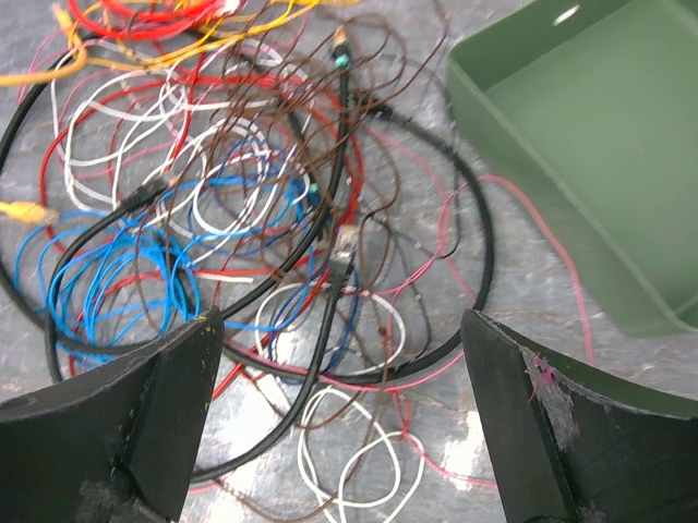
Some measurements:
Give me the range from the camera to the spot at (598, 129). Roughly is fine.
28 cm.
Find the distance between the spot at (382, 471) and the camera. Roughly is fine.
25 cm.
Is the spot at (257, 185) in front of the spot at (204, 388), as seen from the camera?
No.
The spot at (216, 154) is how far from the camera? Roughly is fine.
32 cm.
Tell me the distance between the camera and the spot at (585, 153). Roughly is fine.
28 cm.
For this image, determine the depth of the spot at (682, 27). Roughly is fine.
29 cm.
